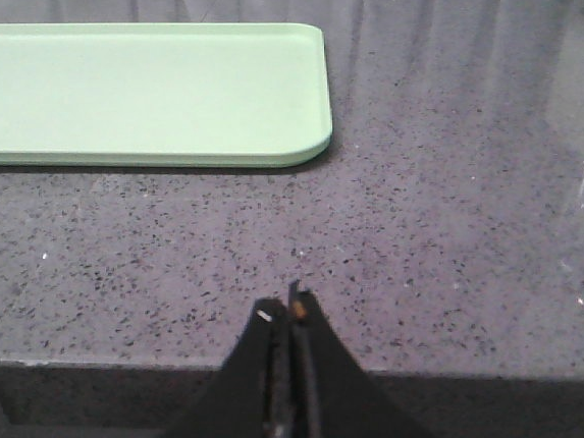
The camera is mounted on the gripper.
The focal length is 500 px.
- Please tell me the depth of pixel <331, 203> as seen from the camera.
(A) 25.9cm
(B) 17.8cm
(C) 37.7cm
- (A)
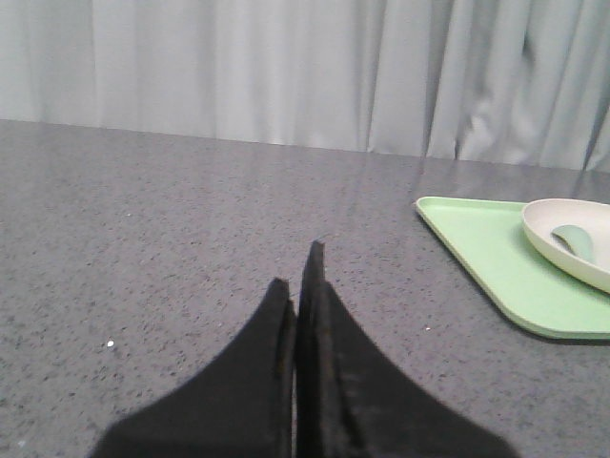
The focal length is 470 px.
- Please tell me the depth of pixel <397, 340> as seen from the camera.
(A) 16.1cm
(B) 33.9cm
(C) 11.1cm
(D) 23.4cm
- (B)
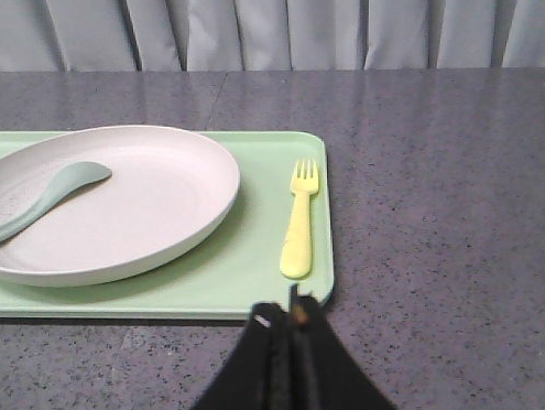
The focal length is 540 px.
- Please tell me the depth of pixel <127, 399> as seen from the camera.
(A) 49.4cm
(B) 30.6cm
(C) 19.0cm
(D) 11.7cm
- (B)
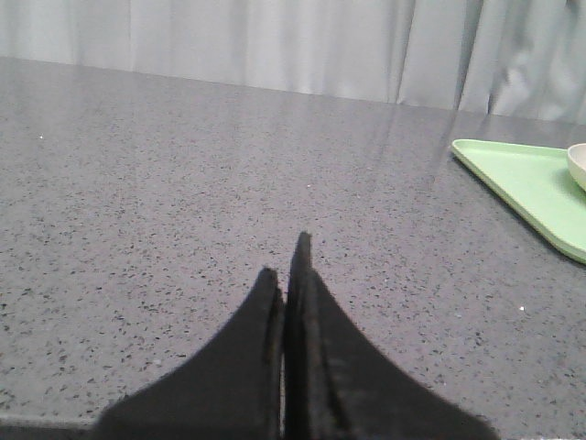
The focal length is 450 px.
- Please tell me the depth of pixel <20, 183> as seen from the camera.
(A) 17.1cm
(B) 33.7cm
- (B)
